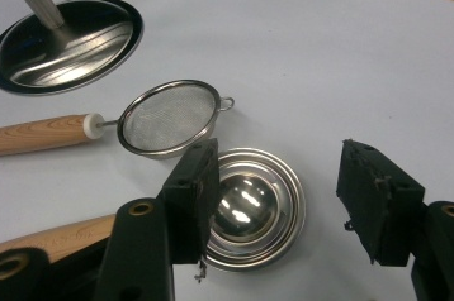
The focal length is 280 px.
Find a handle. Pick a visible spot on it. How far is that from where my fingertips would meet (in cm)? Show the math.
Where the fingertips would meet: pixel (273, 164), depth: about 11.2 cm
Handle: pixel (67, 130), depth: about 18.1 cm
Ahead = object depth - fingertip depth = 18.1 - 11.2 = 6.9 cm
Right of the fingertips: about -13.1 cm
Down from the fingertips: about -1.8 cm
Total distance = sqrt(ahead^2 + right^2 + down^2) = sqrt(6.9^2 + (-13.1)^2 + (-1.8)^2) = 14.9 cm
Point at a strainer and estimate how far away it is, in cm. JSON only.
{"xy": [168, 120], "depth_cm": 19.2}
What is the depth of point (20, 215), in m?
0.178
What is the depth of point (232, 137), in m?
0.201
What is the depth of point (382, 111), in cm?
20.7
